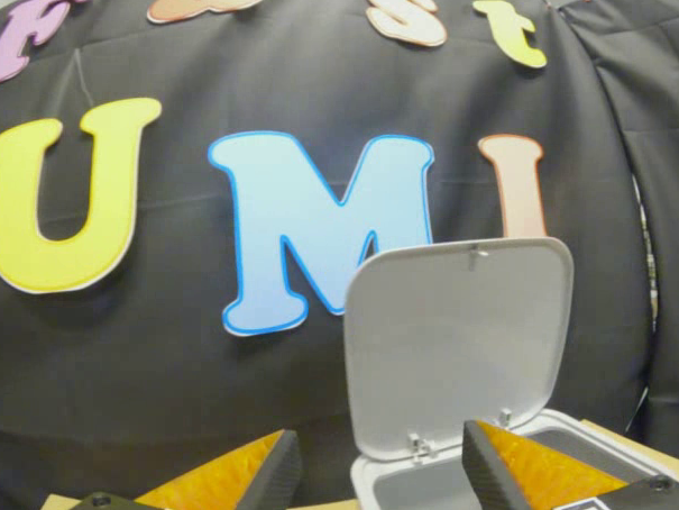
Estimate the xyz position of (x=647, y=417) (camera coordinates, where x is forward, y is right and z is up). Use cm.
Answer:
(58.1, 79.5, -47.2)

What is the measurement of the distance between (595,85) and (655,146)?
245 millimetres

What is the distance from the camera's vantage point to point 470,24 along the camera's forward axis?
0.61 metres

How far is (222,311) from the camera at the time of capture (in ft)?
1.59

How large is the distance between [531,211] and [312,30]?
0.56 m

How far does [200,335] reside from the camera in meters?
0.48

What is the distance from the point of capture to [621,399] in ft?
2.13

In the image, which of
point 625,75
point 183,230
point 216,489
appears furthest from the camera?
point 625,75

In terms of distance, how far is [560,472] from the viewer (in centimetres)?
7.9

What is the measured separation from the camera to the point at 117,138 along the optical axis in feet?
1.49

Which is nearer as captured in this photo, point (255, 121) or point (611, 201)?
point (255, 121)

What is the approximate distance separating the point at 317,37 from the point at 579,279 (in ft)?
2.43

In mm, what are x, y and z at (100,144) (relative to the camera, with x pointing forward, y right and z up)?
(450, -377, 200)

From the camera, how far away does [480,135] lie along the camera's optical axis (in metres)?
0.59

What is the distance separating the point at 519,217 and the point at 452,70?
1.147 ft

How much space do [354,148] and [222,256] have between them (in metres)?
0.27

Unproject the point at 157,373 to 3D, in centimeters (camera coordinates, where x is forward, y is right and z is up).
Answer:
(45.8, -27.3, -19.4)

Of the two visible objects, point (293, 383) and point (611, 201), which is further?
point (611, 201)

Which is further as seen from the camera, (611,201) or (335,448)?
(611,201)

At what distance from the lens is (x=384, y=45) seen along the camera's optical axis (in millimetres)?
559

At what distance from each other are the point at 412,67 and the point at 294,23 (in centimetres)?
23.8

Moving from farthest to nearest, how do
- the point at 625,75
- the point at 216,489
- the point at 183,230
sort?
1. the point at 625,75
2. the point at 183,230
3. the point at 216,489

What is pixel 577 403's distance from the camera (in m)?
0.62
